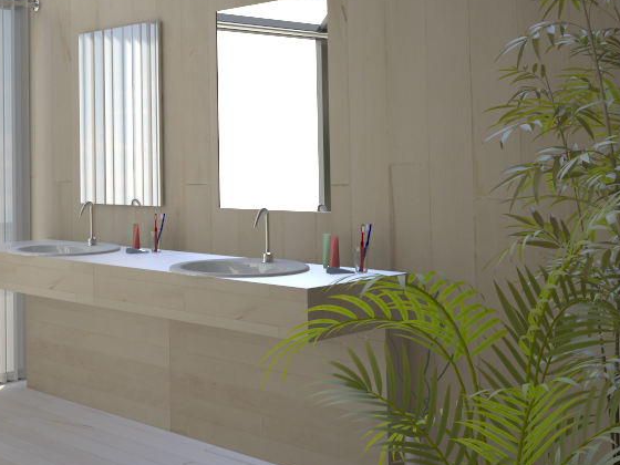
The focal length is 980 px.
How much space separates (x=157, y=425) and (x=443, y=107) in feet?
6.57

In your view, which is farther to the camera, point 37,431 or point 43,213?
point 43,213

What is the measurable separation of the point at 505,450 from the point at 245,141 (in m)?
1.62

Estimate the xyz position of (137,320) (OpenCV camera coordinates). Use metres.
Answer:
(-0.79, 0.40, 4.52)

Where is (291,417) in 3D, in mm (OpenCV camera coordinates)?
(-74, 707, 3884)

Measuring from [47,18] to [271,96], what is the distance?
179cm

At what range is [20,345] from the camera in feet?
17.3

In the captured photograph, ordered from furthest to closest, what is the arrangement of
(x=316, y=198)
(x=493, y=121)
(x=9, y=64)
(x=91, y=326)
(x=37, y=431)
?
(x=9, y=64) → (x=91, y=326) → (x=37, y=431) → (x=316, y=198) → (x=493, y=121)

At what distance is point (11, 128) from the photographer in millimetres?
5131

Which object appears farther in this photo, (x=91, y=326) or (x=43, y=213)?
(x=43, y=213)

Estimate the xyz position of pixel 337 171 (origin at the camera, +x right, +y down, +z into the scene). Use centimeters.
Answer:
(10, -24, 381)

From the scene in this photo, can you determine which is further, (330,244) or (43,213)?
(43,213)

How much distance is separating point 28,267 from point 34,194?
101 cm

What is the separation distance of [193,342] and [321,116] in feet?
3.77

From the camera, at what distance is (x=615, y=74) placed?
119 inches

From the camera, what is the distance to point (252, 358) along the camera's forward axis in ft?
13.2

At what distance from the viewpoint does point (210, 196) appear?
4.32m

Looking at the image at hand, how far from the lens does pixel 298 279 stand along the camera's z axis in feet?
11.3

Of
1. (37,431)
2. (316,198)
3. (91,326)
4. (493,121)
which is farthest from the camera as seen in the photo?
(91,326)

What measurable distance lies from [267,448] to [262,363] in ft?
1.09

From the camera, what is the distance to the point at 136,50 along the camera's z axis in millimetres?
4584

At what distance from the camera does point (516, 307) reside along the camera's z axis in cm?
333

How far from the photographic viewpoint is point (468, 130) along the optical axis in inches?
134
